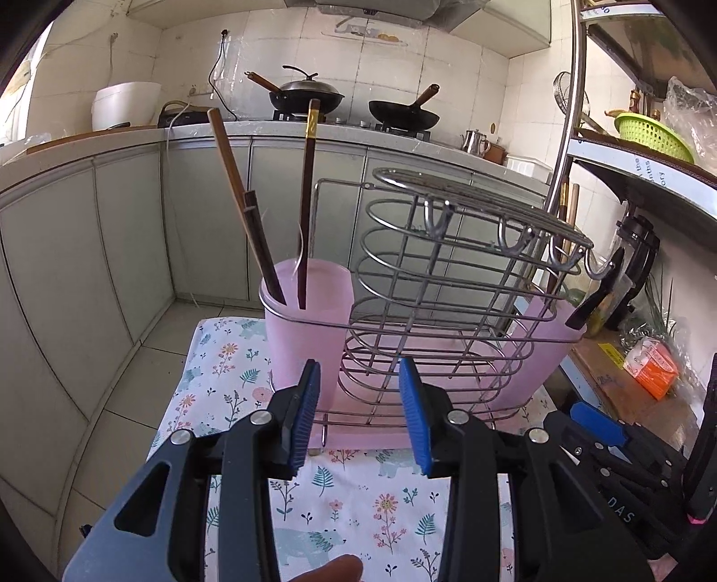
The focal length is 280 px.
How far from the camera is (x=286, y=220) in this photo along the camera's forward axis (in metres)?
0.940

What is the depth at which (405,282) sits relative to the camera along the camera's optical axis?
1.114m

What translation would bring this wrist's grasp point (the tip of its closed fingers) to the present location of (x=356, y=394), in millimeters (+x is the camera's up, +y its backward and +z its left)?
(-64, -130, 3)

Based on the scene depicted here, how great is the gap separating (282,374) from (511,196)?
1086 mm

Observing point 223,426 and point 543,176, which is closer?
point 223,426

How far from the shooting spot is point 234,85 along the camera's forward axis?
1039 mm

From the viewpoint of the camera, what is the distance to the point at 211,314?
107.9 cm

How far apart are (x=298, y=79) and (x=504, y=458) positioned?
5.187 ft

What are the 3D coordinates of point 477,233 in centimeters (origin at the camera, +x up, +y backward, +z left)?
(24.4, -100.6, -46.5)

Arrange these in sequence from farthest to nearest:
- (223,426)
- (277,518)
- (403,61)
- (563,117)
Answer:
1. (403,61)
2. (563,117)
3. (223,426)
4. (277,518)

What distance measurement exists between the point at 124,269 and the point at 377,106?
1.149 meters

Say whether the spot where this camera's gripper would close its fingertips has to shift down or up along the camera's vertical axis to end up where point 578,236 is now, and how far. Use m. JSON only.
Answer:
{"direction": "up", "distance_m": 0.072}

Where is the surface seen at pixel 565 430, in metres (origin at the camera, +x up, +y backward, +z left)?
(-0.089, -0.127, -0.135)

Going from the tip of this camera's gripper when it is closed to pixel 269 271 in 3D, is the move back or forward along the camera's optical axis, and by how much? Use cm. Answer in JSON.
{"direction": "forward", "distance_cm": 2.4}

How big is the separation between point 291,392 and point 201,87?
5.601 ft

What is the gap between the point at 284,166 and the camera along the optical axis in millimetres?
836

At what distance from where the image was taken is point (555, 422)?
5.48 inches

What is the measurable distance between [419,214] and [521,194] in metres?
0.455

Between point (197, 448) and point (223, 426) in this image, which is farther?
point (223, 426)

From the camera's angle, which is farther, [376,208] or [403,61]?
[403,61]

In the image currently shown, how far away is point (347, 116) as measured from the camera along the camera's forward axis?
3.996ft

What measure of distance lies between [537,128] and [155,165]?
64.32 inches

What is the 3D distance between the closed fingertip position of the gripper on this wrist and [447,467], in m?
0.073

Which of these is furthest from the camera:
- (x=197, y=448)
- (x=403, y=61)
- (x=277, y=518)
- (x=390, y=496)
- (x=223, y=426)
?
(x=403, y=61)

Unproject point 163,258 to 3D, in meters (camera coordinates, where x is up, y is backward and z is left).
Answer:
(0.148, -0.929, 0.815)

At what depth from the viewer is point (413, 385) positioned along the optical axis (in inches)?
3.84

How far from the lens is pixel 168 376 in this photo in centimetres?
75.3
